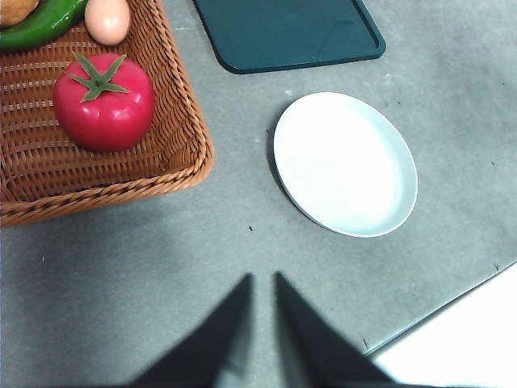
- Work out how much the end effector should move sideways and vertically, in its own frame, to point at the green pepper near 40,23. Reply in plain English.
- To center the green pepper near 40,23 on the tool axis, the gripper moves 8.3 inches to the left and 4.0 inches up.
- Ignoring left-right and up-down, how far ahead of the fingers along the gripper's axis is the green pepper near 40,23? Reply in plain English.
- In the pointing direction, the distance still to close between the jaws and the green pepper near 40,23 is 10.7 inches.
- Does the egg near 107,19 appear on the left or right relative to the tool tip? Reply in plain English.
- In the photo, the egg near 107,19 is found to the left of the gripper.
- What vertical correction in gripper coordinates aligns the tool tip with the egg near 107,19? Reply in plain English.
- The up/down move of the end effector in its own frame that lines it up with the egg near 107,19 is 4.1 inches up.
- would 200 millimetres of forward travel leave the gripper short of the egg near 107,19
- Yes
